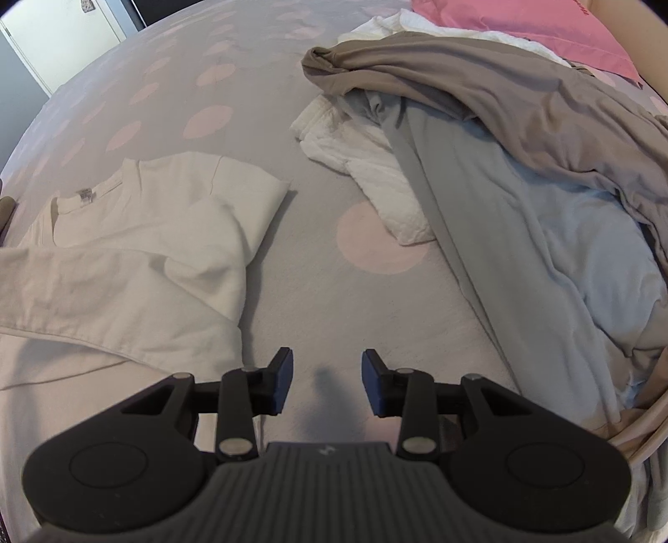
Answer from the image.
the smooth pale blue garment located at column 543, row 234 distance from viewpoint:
16.1 cm
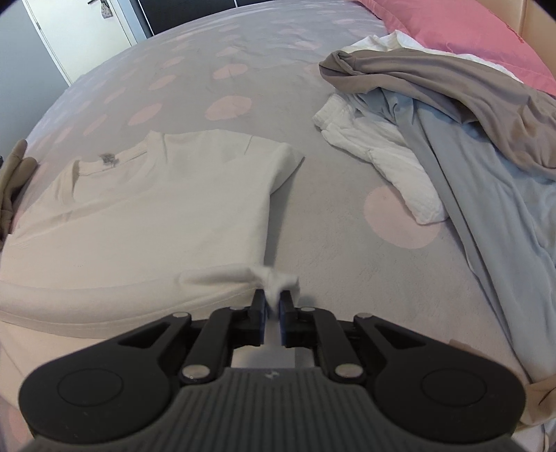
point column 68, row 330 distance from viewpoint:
17.1 cm
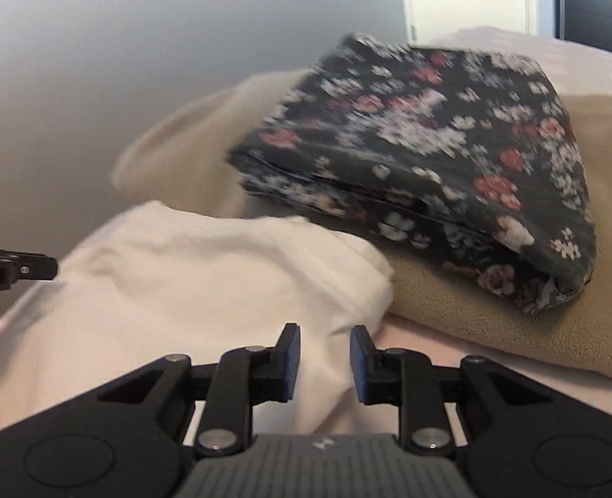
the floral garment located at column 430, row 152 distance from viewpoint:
20.4 cm
